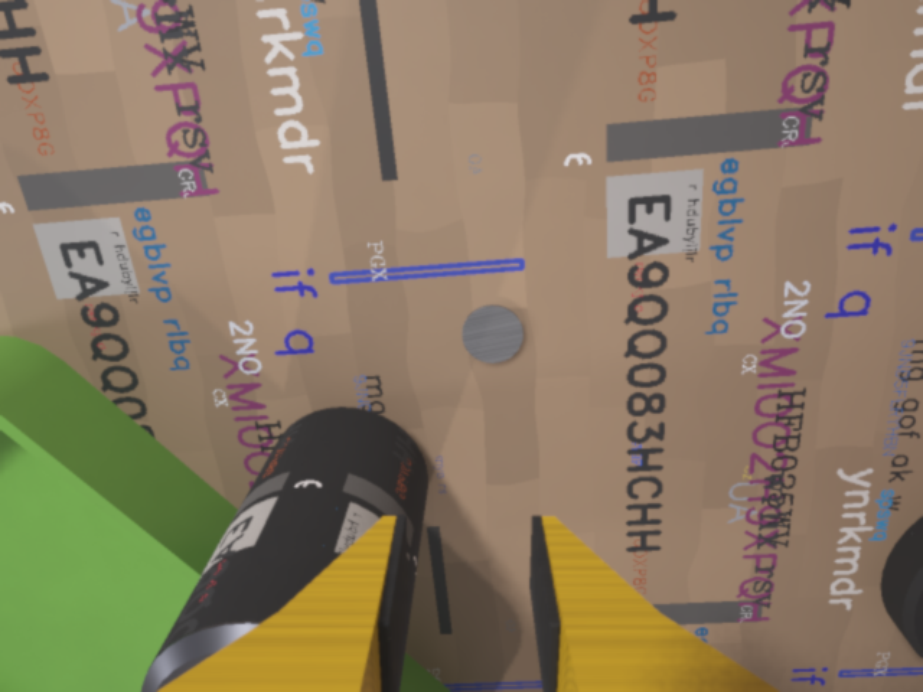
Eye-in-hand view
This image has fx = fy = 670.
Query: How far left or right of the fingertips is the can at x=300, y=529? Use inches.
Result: left: 1.9
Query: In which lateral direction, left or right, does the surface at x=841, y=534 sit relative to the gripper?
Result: right
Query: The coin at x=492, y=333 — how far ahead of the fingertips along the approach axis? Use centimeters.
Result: 13.7
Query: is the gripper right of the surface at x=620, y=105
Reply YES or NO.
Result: NO.
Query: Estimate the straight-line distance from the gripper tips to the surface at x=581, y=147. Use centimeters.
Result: 15.5
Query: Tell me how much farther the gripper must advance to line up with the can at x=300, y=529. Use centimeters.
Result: 6.1
